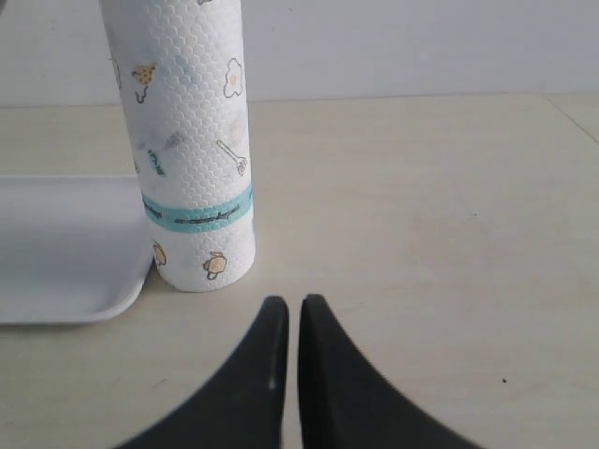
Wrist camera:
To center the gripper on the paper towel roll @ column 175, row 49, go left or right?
Left
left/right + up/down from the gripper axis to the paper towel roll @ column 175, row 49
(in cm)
Left: 6.7 centimetres / up: 6.3 centimetres
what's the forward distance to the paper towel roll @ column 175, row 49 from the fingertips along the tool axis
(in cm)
17.7 centimetres
